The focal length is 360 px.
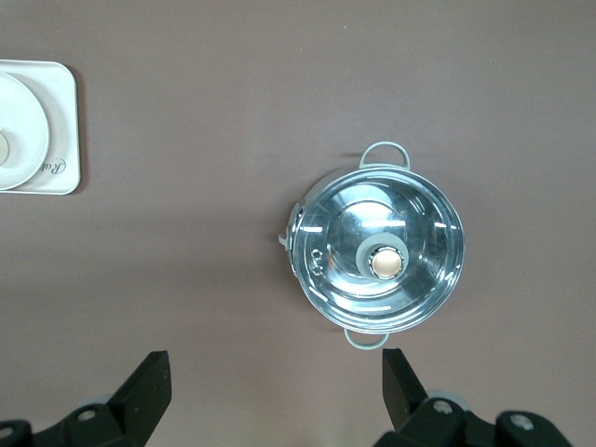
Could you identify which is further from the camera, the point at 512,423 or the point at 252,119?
the point at 252,119

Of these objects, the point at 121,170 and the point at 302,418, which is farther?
the point at 302,418

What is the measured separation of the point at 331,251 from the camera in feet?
1.977

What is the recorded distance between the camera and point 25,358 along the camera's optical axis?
68.0 centimetres

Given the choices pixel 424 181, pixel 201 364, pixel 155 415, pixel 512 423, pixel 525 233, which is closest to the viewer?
pixel 512 423

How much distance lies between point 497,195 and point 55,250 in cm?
79.6

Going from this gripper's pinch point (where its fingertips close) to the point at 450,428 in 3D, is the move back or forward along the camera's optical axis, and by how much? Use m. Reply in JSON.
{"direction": "back", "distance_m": 0.069}

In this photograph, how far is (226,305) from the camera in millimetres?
662

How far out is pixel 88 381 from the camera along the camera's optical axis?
27.02 inches

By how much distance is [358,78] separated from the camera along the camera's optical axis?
1.969 ft

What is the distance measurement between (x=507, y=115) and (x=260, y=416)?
0.708m

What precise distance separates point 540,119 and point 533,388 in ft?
1.636

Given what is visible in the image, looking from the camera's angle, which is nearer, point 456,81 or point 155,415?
point 155,415

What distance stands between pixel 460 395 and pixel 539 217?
1.190 feet

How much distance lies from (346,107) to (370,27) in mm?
133

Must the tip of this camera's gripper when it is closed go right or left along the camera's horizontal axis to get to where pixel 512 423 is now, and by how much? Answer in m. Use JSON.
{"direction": "right", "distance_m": 0.067}

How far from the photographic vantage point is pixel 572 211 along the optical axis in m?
0.629

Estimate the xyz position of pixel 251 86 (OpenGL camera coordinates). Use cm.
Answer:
(-8.1, 23.3, -60.4)

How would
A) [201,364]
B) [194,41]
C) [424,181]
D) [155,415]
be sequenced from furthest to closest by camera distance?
[201,364] → [194,41] → [424,181] → [155,415]

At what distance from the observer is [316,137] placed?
0.615 m

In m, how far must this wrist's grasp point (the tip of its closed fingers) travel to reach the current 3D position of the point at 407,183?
0.399

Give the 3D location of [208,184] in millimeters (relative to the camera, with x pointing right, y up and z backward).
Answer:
(-161, 70, -629)

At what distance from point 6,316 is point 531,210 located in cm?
97.6

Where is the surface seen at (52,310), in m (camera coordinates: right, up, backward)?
(-0.461, -0.160, -0.665)

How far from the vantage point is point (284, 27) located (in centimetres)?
58.9

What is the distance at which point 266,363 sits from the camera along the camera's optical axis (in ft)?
2.225

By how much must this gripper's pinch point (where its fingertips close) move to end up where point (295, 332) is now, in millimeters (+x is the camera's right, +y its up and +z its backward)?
(2, -141, -505)
